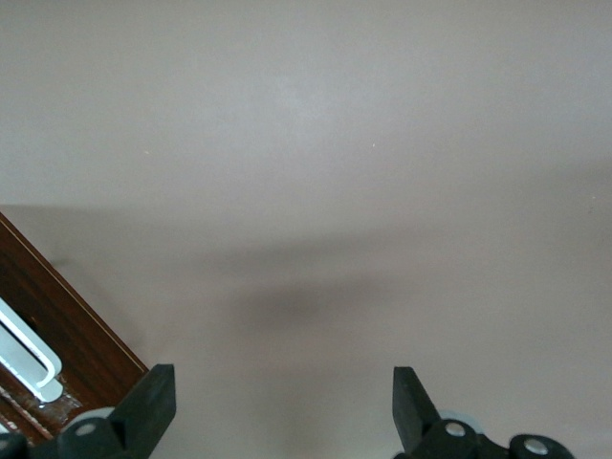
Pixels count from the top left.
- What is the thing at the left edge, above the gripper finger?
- Brown wooden furniture with a metal fitting
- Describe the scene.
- Most of the view is a plain, pale grey surface with soft shadows across it. A corner of dark brown wood with a shiny metal piece shows at the left. Two black gripper fingers reach in from the bottom, with nothing visible between them.
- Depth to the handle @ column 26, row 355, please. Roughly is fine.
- 440 mm
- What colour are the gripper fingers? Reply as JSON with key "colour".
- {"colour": "black"}
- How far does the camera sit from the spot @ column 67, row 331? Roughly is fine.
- 534 mm
